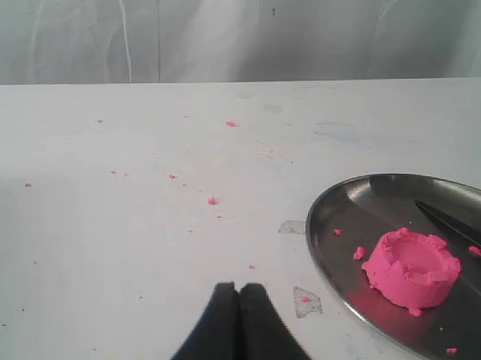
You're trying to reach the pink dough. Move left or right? My answer: right.
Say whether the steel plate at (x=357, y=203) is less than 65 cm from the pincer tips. yes
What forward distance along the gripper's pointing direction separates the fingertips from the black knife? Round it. 30 cm along the approach axis.
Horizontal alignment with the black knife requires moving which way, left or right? Right, no doubt.
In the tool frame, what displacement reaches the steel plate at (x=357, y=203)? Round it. Move 13 cm to the right, 10 cm down and 33 cm forward.
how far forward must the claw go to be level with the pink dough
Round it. Roughly 21 cm.
